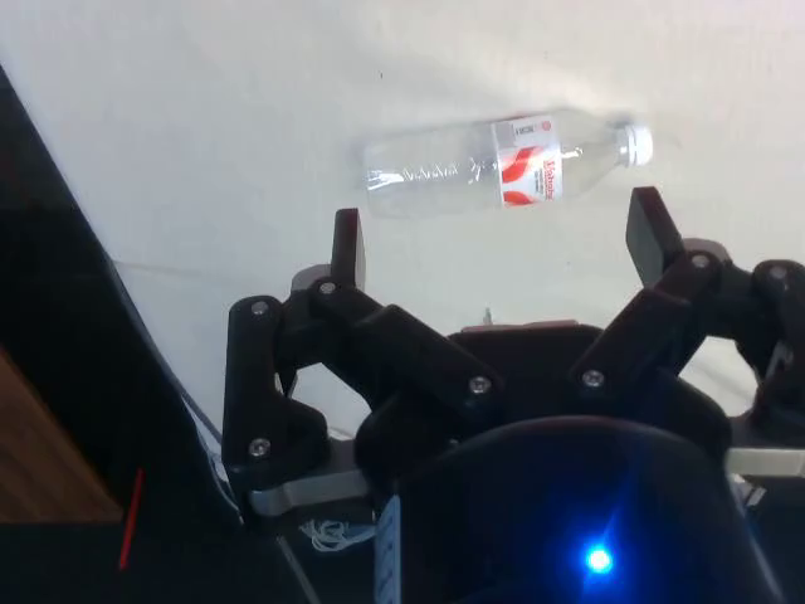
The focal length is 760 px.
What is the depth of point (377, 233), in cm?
72.4
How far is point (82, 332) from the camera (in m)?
1.09
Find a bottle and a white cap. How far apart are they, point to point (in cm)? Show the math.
Bottle: at (532, 160), depth: about 58.6 cm
White cap: at (638, 135), depth: about 59.5 cm
Offset in the image plane: about 8.5 cm
Depth offset = 59.5 - 58.6 = 0.9 cm
Total distance = sqrt(offset in the image plane^2 + depth offset^2) = sqrt(8.5^2 + 0.9^2) = 8.5 cm
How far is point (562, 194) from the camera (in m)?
0.61
